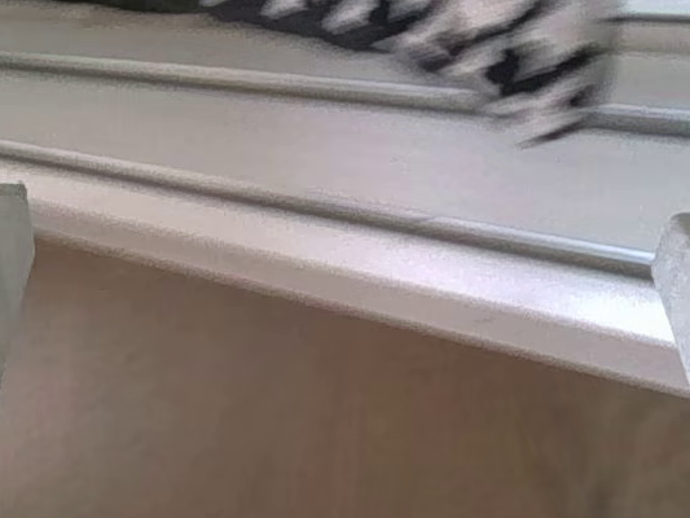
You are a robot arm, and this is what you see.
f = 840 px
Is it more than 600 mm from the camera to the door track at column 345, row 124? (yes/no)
no
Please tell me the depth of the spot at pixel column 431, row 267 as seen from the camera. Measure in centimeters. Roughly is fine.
29 cm
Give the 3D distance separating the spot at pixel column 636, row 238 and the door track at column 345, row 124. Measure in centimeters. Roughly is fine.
11 cm
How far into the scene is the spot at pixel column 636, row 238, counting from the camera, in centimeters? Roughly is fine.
26 cm
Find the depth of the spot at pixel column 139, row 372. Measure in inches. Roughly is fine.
17 in
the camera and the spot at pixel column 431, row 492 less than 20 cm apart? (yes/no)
no
